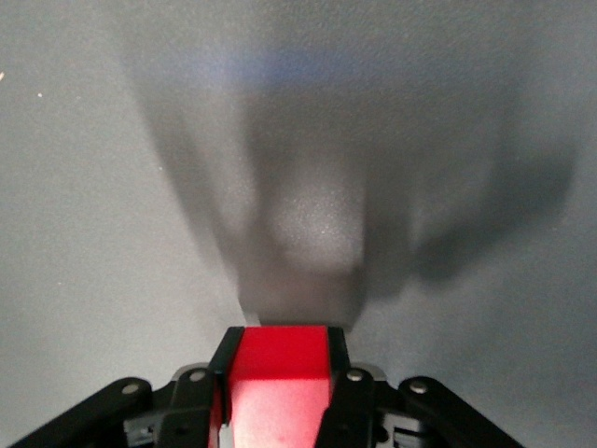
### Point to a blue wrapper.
I don't see any blue wrapper in this image.

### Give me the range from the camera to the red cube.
12 cm

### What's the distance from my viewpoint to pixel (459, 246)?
13 cm

